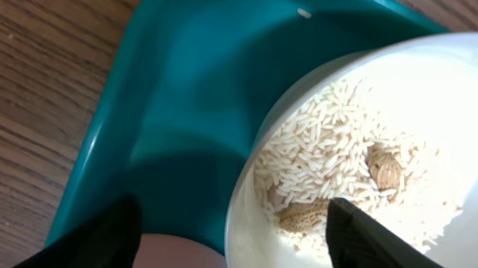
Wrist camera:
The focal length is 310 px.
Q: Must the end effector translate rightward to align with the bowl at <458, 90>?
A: yes
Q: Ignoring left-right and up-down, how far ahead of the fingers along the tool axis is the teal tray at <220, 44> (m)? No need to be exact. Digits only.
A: 0.05
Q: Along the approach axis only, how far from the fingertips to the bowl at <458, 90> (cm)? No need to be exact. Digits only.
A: 3
